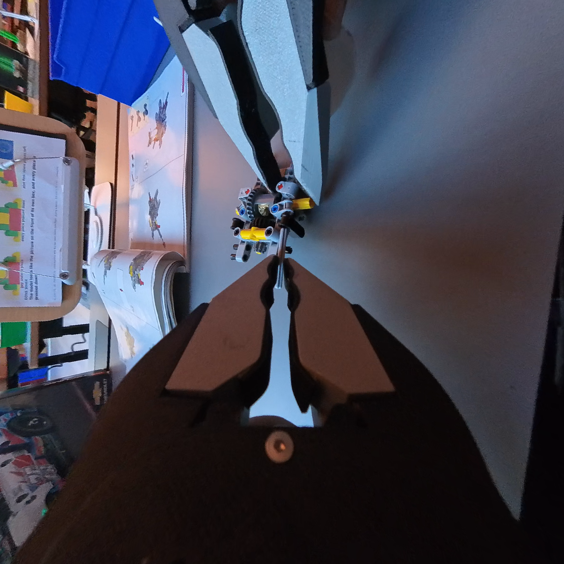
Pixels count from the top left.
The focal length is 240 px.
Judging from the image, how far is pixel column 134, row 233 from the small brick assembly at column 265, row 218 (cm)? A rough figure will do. 30
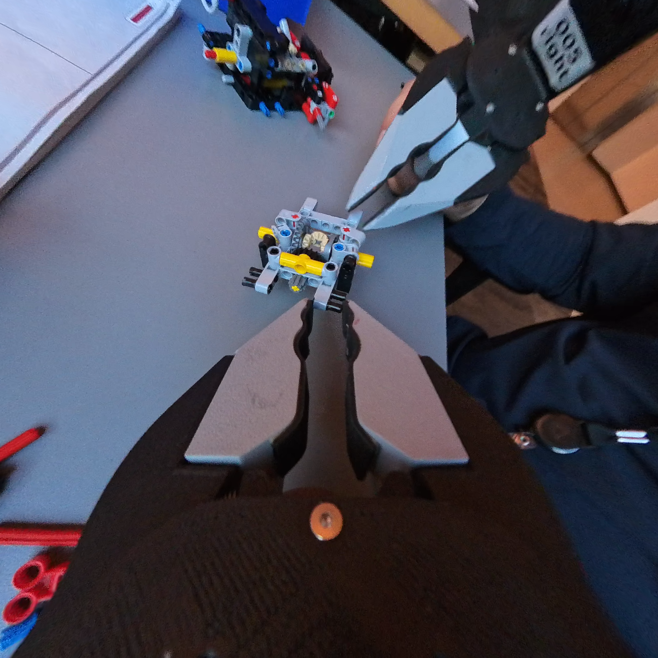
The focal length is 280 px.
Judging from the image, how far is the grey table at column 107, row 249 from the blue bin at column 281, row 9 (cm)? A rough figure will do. 30
